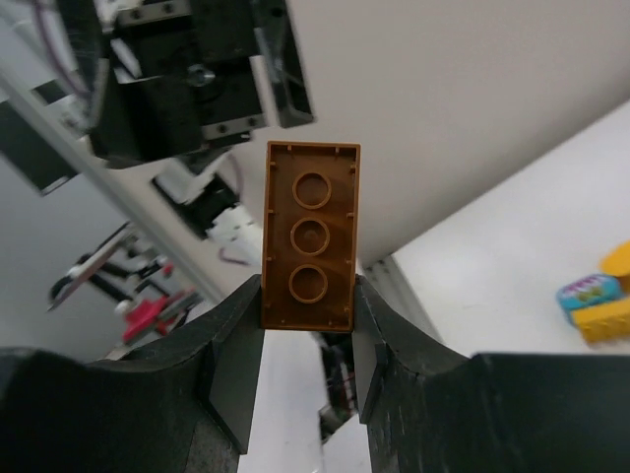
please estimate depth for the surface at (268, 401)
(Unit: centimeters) 68.3 cm
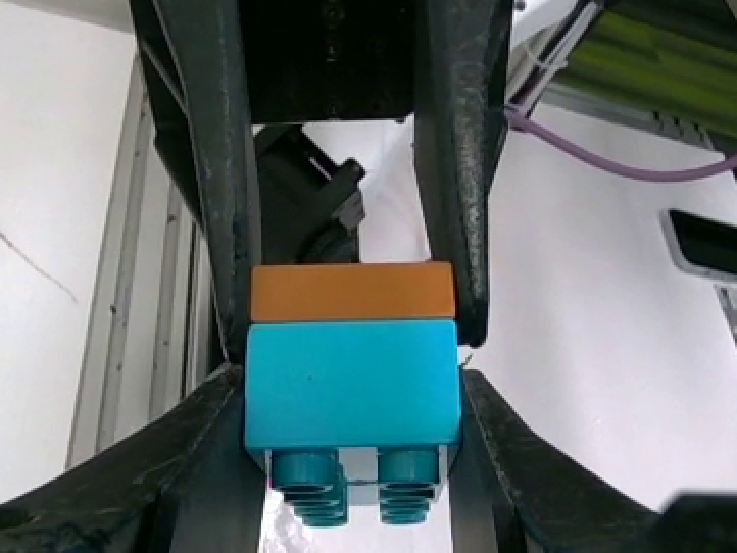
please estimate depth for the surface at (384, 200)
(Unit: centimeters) 68.5 cm
